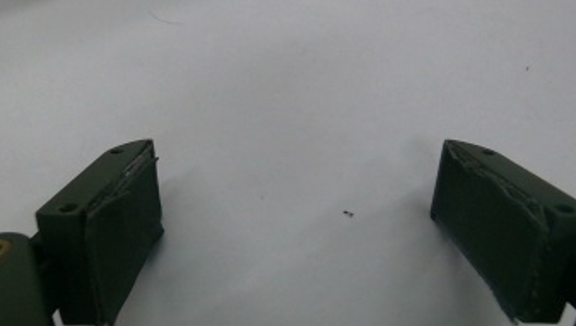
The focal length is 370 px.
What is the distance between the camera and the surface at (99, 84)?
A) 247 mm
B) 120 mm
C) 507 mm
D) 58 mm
B) 120 mm

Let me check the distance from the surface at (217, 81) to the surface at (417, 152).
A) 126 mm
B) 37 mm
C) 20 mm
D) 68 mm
D) 68 mm

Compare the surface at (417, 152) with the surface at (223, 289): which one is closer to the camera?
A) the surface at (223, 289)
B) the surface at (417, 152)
A) the surface at (223, 289)

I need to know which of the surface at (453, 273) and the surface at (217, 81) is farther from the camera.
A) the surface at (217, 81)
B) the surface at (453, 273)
A) the surface at (217, 81)

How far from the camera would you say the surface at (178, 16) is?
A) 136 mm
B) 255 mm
A) 136 mm

